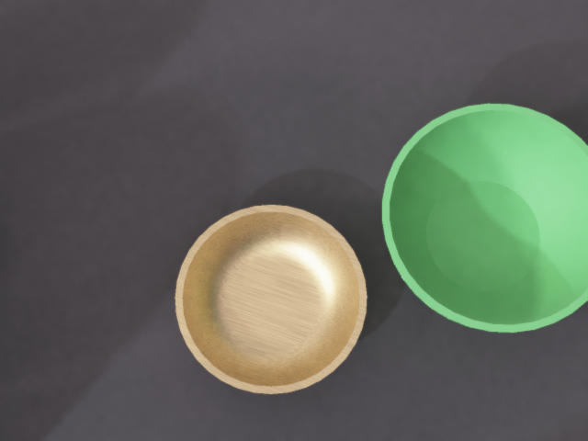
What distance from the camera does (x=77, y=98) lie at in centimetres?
44.4

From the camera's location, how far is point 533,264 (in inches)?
16.63

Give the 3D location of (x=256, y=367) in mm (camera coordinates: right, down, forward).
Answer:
(-16, 62, 405)

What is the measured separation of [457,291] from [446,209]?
3.8 centimetres

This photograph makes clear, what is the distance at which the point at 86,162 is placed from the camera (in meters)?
0.437

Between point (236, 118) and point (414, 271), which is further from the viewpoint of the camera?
point (236, 118)

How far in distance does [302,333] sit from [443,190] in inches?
3.52

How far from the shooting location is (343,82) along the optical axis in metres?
0.448

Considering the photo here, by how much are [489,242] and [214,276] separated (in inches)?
4.78

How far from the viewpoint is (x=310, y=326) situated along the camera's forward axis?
415mm

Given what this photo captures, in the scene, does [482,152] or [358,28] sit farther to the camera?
[358,28]

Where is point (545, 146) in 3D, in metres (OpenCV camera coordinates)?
(0.108, -0.032, 0.414)

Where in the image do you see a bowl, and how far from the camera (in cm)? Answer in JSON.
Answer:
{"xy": [271, 299], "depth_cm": 41.7}

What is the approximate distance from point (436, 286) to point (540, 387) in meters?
0.062

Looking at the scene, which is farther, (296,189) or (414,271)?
(296,189)

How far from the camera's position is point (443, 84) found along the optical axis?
44.8 centimetres

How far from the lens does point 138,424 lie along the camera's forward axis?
40.7 centimetres

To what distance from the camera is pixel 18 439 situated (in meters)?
0.405
